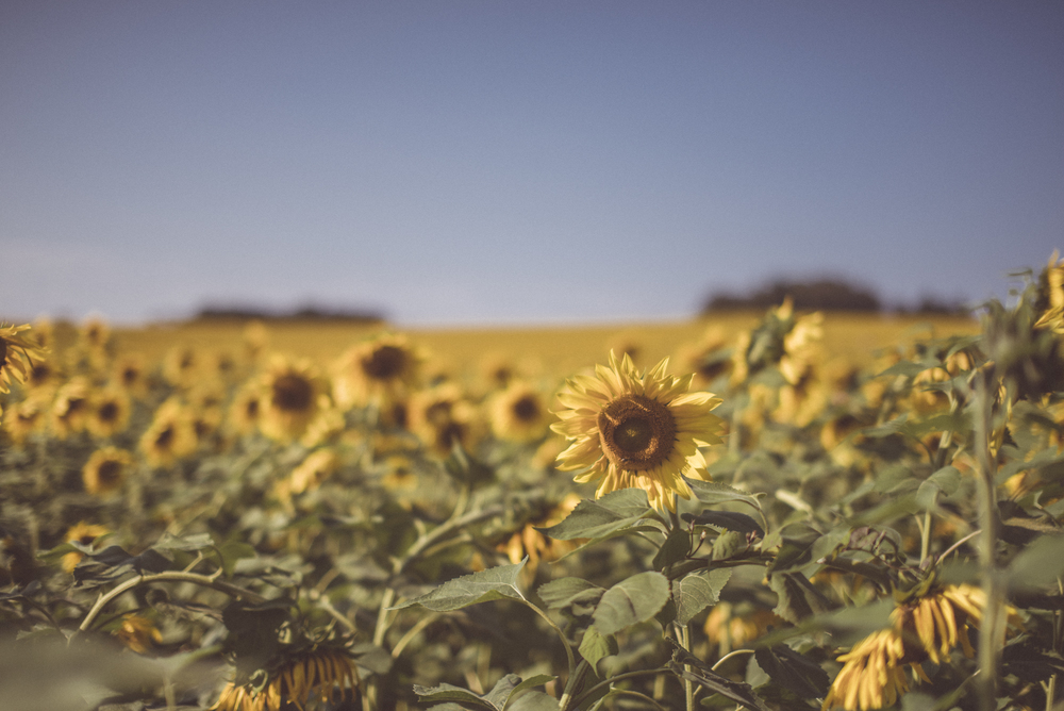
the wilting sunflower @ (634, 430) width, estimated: 0.18m
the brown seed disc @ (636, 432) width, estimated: 0.09m
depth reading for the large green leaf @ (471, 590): 0.58m
